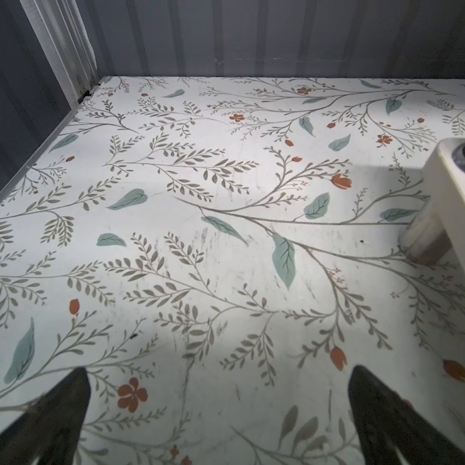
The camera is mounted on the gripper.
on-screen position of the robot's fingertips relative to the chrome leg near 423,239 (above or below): below
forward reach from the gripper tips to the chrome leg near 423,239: 8 centimeters
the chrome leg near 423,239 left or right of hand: right
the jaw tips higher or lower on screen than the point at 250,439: higher
